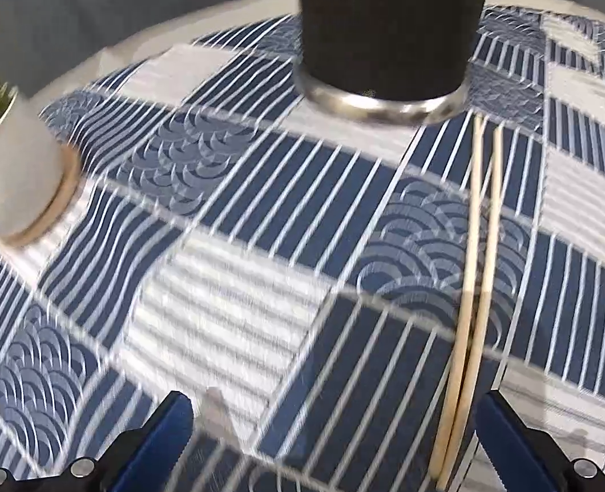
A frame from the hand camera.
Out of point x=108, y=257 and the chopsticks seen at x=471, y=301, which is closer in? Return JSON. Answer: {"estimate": "chopsticks seen at x=471, y=301"}
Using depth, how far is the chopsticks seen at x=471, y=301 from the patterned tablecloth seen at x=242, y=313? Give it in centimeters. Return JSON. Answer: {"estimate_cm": 9.4}
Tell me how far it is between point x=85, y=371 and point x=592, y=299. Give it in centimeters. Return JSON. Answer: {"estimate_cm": 24.1}
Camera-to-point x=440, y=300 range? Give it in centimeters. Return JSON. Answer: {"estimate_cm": 13.3}
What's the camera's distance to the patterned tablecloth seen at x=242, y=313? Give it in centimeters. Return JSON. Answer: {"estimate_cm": 13.7}
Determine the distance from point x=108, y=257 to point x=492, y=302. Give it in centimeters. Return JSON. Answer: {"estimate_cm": 17.9}
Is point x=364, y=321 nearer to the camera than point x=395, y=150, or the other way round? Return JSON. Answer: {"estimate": "point x=364, y=321"}
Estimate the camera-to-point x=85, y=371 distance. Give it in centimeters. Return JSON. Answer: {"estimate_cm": 12.9}
